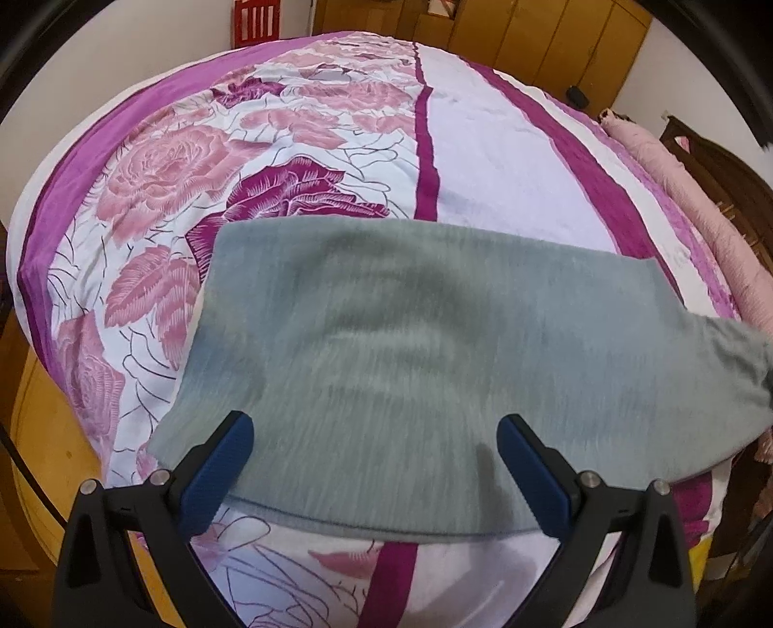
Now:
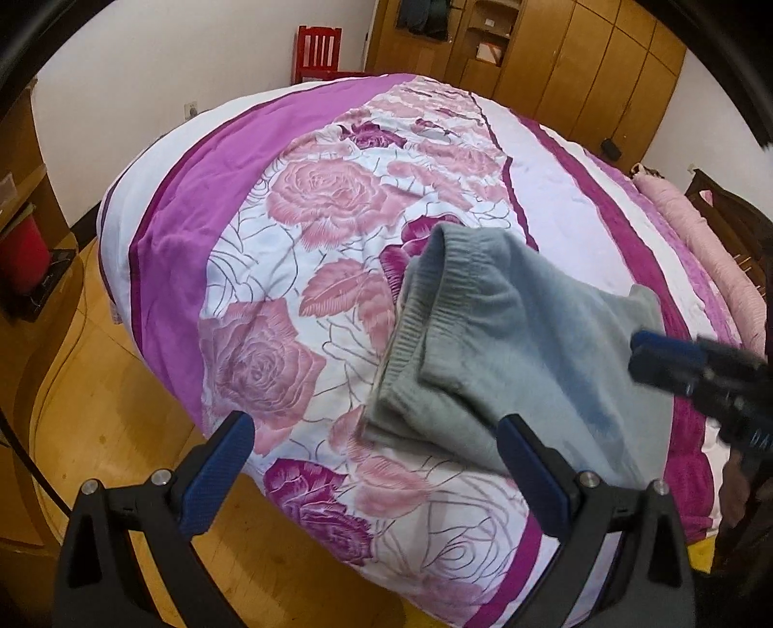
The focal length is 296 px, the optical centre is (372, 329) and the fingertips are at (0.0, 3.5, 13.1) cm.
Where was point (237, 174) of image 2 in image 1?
[82, 176]
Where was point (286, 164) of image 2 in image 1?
[131, 149]
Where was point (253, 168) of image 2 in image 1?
[94, 164]
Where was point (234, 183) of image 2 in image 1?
[77, 188]
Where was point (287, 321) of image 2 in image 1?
[96, 336]
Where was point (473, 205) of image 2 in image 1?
[347, 140]
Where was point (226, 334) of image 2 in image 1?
[63, 356]
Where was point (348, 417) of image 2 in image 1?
[150, 446]
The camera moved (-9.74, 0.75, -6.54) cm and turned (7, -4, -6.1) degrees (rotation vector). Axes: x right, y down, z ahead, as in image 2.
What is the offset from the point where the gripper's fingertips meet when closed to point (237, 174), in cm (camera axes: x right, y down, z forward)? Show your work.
Same point in image 1: (82, 176)
Lens distortion: too large to triangulate
Depth ≈ 23.0 cm
Right of the camera ≈ -12.6 cm
Down from the camera ≈ -14.6 cm
Offset = (right, down, depth) - fingertips = (-12.6, -14.6, 23.0) - (0.0, 3.5, 13.1) = (-12.6, -18.1, 9.9) cm
Between the fingers? no
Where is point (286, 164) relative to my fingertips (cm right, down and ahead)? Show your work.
Same point in image 1: (131, 149)
Lens distortion: too large to triangulate
Depth ≈ 24.9 cm
Right of the camera ≈ -8.4 cm
Down from the camera ≈ -16.2 cm
Offset = (right, down, depth) - fingertips = (-8.4, -16.2, 24.9) - (0.0, 3.5, 13.1) = (-8.4, -19.7, 11.8) cm
Between the fingers? no
